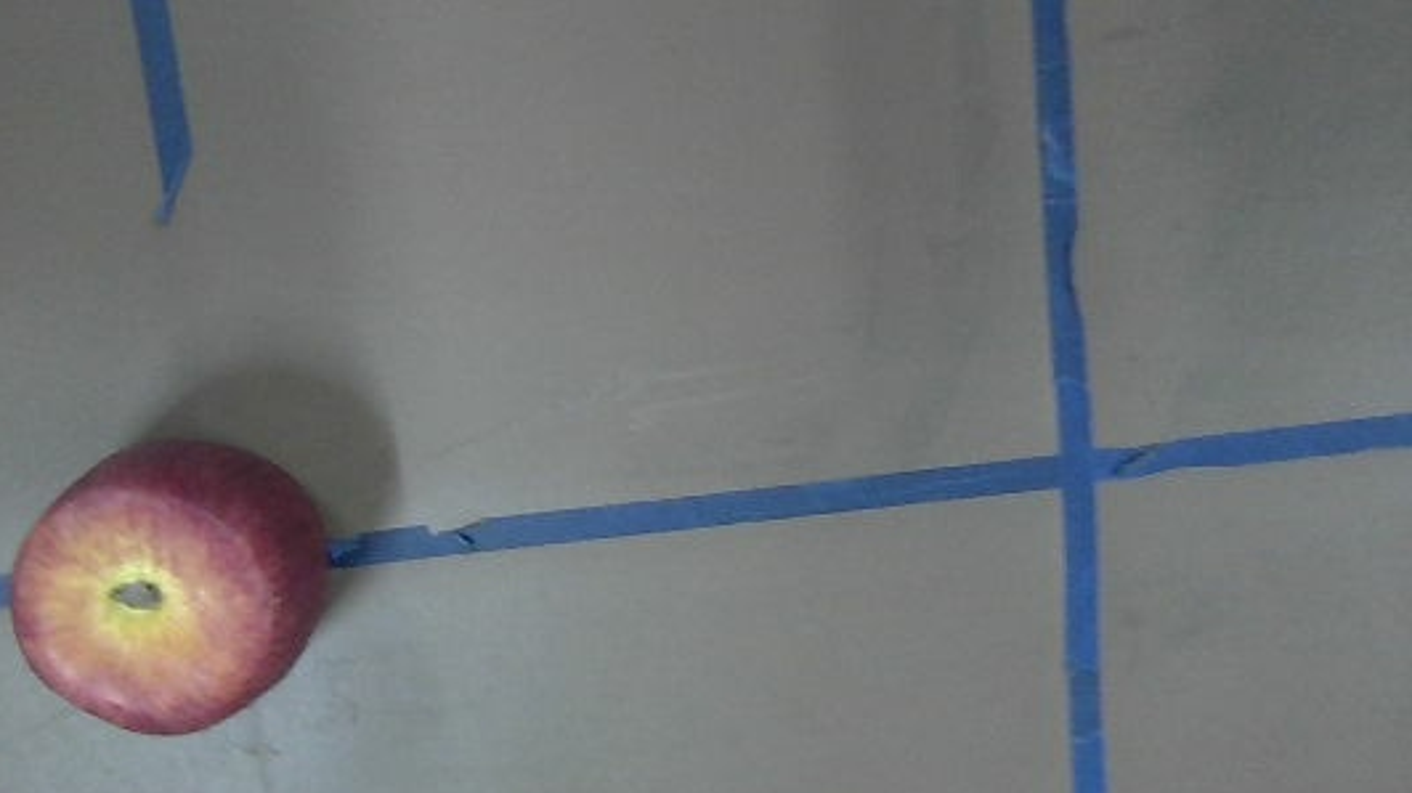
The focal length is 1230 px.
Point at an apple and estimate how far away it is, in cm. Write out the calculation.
Location: (173, 576)
Opposite edges: (62, 694), (283, 473)
Size in the image = sqrt((283 - 62)^2 + (694 - 473)^2) = 313 px
Physical size: about 7.8 cm
Depth = focal length * physical size / size in the image = 1230 * 7.8 / 313 = 30.7 cm
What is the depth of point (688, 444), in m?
0.356
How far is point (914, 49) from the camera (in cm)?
33.4
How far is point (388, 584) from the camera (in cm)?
36.5
